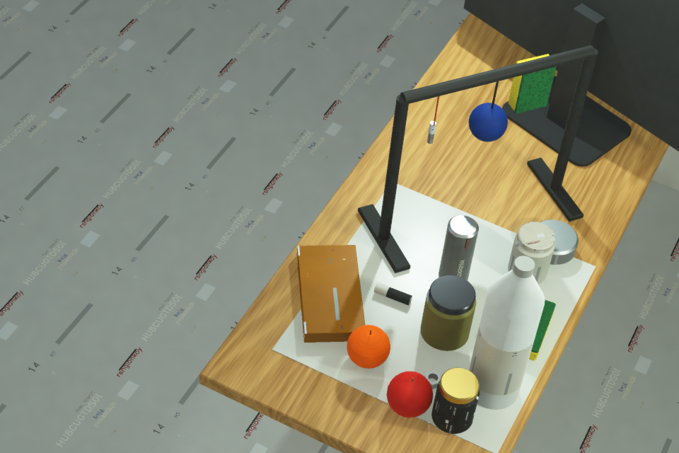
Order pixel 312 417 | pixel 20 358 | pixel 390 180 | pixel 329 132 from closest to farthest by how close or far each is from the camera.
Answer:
pixel 312 417 → pixel 390 180 → pixel 20 358 → pixel 329 132

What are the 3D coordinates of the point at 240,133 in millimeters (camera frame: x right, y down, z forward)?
(-286, -267, 3817)

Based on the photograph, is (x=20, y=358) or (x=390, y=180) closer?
(x=390, y=180)

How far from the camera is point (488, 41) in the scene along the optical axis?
9.155 ft

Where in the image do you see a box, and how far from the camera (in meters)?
[329, 292], 2.263 meters

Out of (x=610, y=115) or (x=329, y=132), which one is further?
(x=329, y=132)

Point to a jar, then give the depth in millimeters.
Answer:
(448,313), 2152 millimeters

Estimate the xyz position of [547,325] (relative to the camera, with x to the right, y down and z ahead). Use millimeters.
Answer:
(351, 167, 2244)

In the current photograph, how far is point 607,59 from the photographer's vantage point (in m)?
2.465

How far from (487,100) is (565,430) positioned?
0.947 metres

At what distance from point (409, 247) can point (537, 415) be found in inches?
39.59

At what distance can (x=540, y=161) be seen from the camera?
99.85 inches

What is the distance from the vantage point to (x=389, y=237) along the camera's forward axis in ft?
7.791

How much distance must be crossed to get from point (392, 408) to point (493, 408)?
0.170 metres

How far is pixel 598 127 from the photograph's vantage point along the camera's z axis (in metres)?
2.617

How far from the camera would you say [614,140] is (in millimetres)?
2595

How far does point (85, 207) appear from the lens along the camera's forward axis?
3.581 metres

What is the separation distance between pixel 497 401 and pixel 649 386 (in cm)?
128.1

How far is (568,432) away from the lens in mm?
3195
